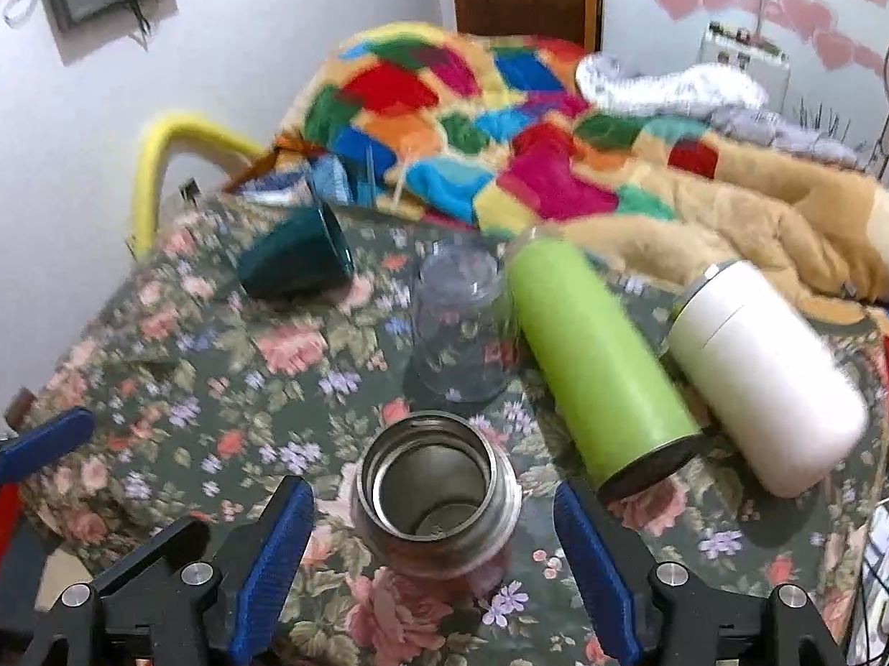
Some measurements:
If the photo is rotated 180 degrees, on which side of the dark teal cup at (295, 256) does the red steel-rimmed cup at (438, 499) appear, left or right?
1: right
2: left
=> 2
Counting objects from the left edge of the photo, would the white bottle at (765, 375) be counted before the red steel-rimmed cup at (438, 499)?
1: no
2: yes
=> 1
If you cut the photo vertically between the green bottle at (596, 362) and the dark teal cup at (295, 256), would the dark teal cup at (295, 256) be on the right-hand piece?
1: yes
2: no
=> 2
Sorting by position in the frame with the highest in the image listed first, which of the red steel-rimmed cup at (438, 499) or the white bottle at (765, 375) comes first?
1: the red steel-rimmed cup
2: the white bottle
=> 2
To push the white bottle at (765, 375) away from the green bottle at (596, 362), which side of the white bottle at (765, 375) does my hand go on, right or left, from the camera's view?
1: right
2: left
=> 2
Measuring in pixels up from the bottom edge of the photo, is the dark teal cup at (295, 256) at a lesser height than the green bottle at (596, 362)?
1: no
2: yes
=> 1
